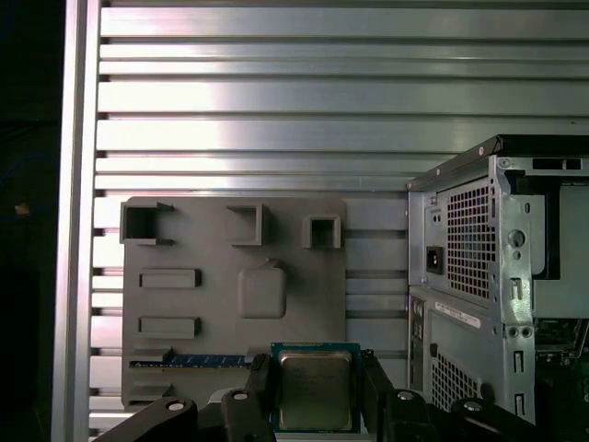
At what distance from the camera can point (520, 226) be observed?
0.193 metres

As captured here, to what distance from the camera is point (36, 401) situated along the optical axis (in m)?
1.186

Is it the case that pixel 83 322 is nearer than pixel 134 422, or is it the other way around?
pixel 134 422

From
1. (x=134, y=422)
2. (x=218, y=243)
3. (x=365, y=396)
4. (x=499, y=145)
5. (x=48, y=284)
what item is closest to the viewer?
(x=134, y=422)

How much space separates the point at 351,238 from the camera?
1.205ft

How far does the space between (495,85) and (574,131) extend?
0.093 meters

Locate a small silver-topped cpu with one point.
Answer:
[316,391]

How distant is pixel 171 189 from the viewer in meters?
0.370

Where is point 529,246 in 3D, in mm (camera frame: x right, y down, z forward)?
(126, 11, 193)

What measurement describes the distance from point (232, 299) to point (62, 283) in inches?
6.87

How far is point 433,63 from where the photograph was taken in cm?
37.3

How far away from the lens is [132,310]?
356 mm

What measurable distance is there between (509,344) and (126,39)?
0.431m

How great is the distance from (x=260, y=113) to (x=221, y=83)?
0.052 metres

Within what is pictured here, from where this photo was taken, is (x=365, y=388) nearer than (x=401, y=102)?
Yes

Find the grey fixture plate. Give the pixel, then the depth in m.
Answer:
[230,304], 0.357 m

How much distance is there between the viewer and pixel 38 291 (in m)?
1.200

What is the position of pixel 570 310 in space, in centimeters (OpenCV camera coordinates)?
(15.7, 4.9, 20.5)

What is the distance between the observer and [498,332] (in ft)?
0.639
